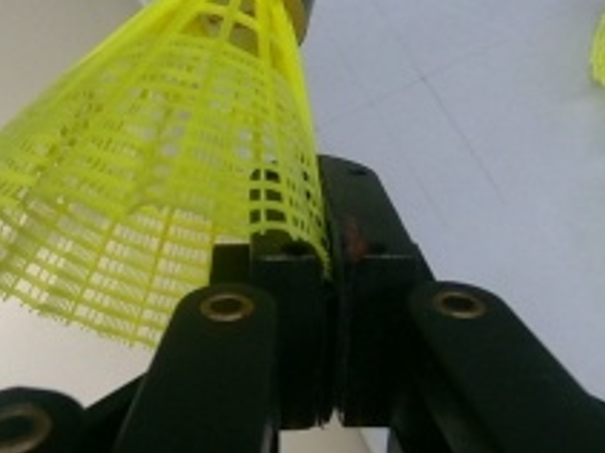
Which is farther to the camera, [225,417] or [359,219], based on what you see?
[359,219]

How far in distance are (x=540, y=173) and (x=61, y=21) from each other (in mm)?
219

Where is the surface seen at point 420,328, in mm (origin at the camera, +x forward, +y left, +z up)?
(74, -14, -12)

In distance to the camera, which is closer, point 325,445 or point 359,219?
point 359,219

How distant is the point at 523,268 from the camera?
28.6 cm

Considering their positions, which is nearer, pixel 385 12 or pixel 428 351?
pixel 428 351

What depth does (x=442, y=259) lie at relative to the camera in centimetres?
28.5

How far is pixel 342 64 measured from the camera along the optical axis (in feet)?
1.013

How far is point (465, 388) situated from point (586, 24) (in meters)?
0.316

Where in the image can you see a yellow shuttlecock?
(156,150)

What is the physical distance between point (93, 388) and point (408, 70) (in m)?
0.208

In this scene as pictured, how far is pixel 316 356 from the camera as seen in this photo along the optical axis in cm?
8.5

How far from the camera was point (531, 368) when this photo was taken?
67 mm

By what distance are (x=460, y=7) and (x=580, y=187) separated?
0.109 metres

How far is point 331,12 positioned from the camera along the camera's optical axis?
316 mm

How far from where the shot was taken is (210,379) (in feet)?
0.211

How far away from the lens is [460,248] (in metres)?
0.287

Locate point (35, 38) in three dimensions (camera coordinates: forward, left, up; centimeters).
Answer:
(21.8, 9.5, 6.6)
